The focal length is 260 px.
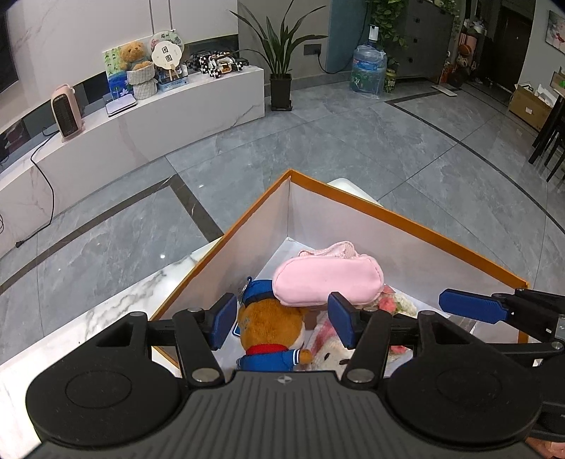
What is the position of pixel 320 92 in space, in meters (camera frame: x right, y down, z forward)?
(0.270, -1.065, 1.730)

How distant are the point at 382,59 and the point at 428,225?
1401 mm

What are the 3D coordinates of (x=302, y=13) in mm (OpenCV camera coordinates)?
(121, -1480, 1282)

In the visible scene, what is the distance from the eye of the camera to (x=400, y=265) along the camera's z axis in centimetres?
27.4

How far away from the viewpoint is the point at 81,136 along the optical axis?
2.688 feet

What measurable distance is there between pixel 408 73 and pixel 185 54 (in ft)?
6.261

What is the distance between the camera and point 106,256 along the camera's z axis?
0.803 metres

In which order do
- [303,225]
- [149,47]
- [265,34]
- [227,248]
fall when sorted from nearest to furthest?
[227,248] → [303,225] → [149,47] → [265,34]

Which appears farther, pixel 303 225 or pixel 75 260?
pixel 75 260

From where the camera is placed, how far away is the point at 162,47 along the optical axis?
36.54 inches

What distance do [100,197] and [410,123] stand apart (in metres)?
1.861

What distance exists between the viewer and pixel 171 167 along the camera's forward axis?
1.121 metres

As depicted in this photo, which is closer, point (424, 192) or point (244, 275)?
point (244, 275)

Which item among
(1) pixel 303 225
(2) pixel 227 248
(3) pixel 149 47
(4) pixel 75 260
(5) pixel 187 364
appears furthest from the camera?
(3) pixel 149 47

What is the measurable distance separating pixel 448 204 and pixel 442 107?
145.5cm

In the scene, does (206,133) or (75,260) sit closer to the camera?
(75,260)

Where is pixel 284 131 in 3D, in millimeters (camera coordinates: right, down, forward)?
(5, -553, 1318)

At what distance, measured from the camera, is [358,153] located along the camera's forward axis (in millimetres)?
1207

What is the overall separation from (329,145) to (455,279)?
112.2cm

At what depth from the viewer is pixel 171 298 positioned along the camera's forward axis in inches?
6.92

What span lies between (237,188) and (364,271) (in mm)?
893

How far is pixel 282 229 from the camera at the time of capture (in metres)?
0.321

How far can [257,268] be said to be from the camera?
0.997 feet
